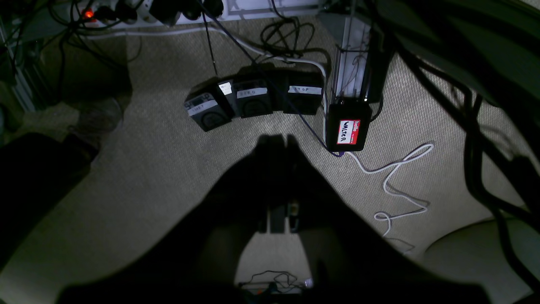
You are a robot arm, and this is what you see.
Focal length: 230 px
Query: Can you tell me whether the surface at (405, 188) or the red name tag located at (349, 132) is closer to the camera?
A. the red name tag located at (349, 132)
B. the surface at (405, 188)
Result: A
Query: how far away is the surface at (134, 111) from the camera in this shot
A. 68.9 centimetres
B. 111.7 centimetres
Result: A
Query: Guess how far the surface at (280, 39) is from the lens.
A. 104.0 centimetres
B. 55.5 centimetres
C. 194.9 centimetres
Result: B
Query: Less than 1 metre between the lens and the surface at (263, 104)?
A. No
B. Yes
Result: B
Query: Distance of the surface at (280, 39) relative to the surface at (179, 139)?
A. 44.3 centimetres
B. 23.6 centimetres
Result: A
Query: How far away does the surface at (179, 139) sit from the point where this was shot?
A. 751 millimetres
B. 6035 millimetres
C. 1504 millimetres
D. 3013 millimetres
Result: A
